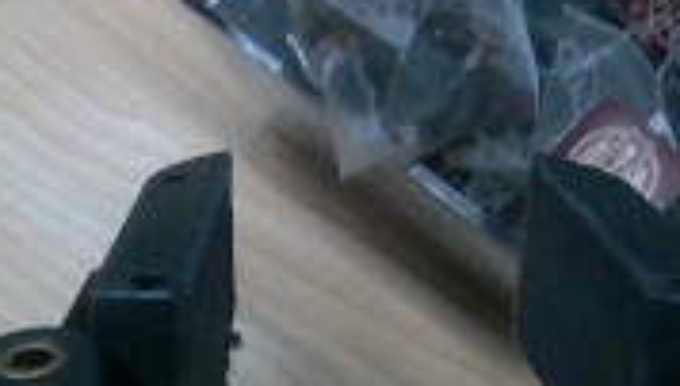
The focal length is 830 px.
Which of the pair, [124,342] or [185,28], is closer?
[124,342]

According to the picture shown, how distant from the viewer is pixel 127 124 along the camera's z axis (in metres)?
0.234

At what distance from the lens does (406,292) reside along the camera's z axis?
210 millimetres

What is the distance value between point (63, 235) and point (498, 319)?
11.2 cm

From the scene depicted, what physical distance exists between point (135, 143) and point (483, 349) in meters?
0.109

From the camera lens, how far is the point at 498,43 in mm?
137

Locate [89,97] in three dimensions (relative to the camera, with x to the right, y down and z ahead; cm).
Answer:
(-7.3, -2.8, 23.9)

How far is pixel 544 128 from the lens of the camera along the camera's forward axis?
0.147m

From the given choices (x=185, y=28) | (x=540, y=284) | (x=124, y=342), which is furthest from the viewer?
(x=185, y=28)

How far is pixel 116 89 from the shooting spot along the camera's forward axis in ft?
0.795

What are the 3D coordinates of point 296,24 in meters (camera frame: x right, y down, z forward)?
(-0.008, -0.030, 0.146)

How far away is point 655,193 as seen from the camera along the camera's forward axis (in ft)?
0.460

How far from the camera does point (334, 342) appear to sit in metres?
0.199

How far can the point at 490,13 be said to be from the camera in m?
0.137

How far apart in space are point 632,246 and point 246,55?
88 millimetres

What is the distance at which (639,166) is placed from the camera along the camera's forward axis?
0.464 feet

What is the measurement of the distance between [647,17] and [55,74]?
0.167 meters

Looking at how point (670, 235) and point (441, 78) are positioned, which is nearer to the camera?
point (670, 235)

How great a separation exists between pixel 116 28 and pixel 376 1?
148mm

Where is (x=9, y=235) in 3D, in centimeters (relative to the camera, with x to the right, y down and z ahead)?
(-8.4, 1.1, 20.7)

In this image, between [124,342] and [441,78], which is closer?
[124,342]

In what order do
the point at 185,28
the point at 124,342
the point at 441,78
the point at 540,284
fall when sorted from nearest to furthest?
the point at 124,342
the point at 540,284
the point at 441,78
the point at 185,28
